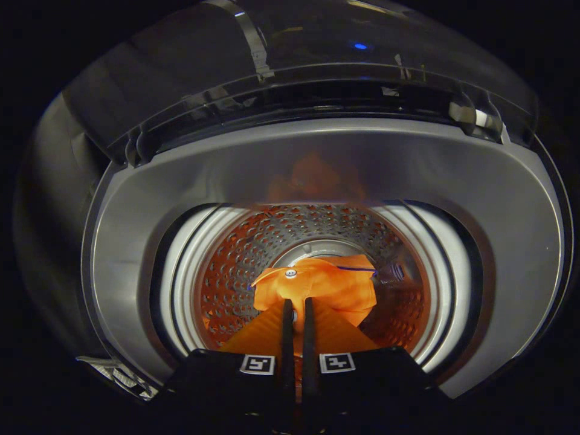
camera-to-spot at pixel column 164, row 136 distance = 11.0 cm
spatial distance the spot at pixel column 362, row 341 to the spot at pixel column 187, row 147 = 15.6 cm
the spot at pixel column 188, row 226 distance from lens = 16.9 cm
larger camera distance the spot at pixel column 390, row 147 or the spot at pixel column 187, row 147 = The spot at pixel column 187, row 147
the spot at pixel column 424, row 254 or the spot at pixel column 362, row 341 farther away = The spot at pixel column 424, row 254
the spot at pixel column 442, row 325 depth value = 8.9 cm
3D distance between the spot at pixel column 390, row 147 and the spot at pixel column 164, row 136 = 14.3 cm
